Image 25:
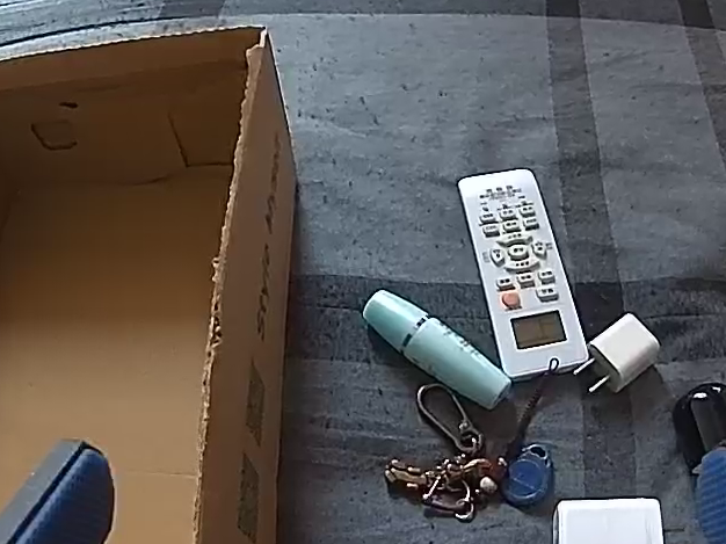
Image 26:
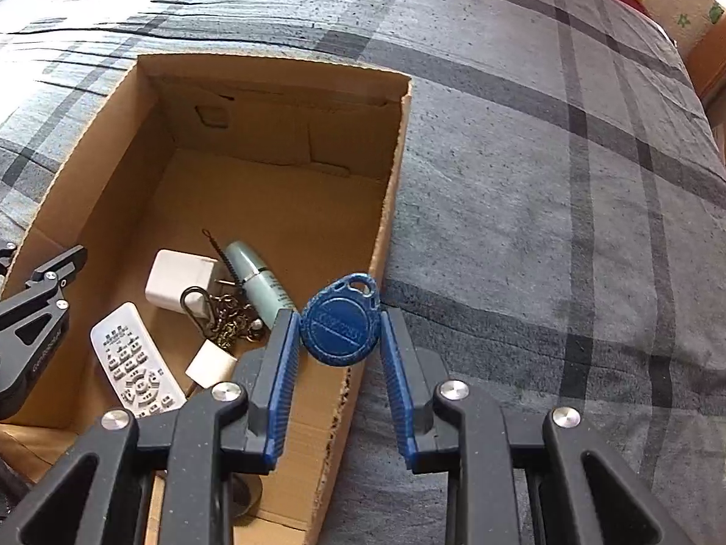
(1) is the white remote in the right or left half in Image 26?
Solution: left
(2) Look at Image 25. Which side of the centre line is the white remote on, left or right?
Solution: right
